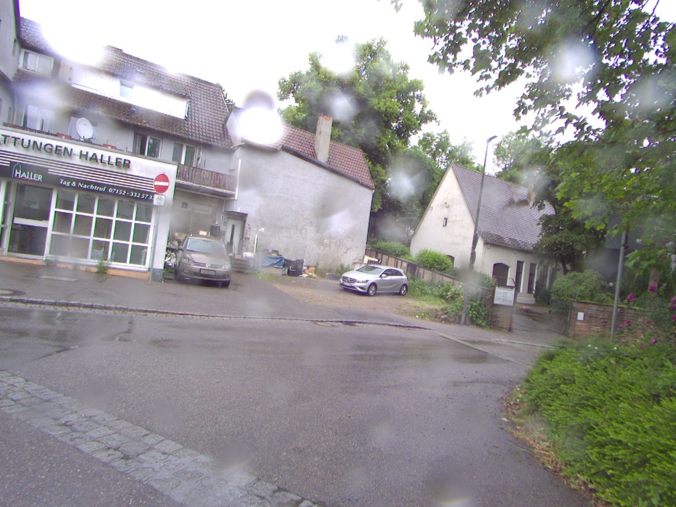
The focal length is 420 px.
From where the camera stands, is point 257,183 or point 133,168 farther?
point 257,183

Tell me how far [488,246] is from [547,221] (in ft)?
14.1

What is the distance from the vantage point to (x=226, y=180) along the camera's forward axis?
24.7m

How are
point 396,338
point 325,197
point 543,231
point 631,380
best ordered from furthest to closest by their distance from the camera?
point 543,231 → point 325,197 → point 396,338 → point 631,380

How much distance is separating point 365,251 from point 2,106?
1997 cm

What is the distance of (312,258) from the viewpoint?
2717cm

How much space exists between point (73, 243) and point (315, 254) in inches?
599

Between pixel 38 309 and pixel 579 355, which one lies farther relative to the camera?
pixel 38 309

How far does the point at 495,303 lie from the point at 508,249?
44.4ft

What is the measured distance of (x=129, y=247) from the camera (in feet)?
44.5

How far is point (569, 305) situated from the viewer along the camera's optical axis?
20.7m

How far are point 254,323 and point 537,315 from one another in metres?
19.7

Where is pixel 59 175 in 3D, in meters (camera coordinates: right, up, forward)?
(-8.48, 2.29, 13.42)

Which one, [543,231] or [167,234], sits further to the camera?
[543,231]

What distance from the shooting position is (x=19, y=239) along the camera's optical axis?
1479cm

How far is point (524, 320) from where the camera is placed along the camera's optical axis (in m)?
23.0

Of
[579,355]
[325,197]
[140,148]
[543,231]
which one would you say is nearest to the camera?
[579,355]

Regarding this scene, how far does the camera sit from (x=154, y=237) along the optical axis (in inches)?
561

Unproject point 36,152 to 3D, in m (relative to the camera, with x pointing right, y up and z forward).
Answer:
(-8.99, 2.91, 13.23)

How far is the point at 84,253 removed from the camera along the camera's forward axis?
13.9m

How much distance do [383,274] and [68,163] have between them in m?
13.1

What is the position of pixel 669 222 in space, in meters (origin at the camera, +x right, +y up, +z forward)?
(4.51, 0.40, 5.40)

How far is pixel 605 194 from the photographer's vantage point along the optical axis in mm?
7681
